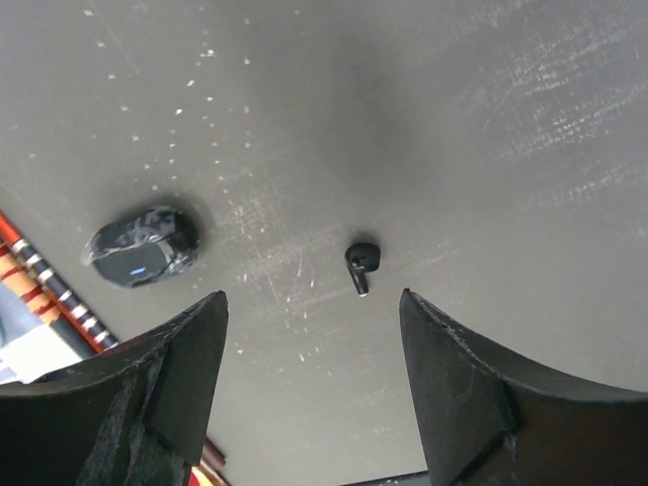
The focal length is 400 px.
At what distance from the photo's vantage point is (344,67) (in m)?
0.170

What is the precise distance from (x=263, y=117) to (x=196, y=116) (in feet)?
0.114

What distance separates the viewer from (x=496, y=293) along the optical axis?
0.199 m

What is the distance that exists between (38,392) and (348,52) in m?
0.160

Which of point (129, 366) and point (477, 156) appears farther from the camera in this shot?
point (477, 156)

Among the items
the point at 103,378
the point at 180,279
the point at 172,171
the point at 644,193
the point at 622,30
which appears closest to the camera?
the point at 103,378

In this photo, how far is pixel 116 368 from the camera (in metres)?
0.078

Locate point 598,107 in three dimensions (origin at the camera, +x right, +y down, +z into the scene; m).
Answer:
(0.109, -0.055, 0.156)

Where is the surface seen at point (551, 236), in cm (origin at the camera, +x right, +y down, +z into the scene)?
(10.5, -0.5, 18.2)

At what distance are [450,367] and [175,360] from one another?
0.210ft

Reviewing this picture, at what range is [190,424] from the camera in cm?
10.5

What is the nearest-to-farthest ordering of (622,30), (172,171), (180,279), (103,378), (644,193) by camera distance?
(103,378), (622,30), (644,193), (172,171), (180,279)

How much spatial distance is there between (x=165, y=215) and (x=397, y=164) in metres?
0.120

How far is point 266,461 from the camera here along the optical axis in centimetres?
29.9

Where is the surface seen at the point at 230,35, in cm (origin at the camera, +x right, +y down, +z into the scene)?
(-4.1, -9.3, 17.5)

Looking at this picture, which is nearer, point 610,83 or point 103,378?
point 103,378

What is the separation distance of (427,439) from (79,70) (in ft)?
0.741

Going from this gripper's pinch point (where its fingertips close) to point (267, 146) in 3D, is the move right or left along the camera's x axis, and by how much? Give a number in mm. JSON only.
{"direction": "left", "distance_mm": 23}

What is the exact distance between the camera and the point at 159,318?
259mm

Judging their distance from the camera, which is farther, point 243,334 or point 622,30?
point 243,334

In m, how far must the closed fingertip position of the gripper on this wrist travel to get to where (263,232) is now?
0.076

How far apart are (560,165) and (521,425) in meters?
0.144

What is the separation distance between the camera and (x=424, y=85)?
166mm

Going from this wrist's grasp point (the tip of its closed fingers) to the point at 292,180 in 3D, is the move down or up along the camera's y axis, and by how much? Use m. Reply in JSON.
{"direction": "up", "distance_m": 0.053}

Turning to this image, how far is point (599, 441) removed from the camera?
48 mm

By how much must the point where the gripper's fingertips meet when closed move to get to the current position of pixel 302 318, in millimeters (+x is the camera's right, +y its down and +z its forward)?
(-9, 22, 84)

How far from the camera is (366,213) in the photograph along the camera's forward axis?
19.6 cm
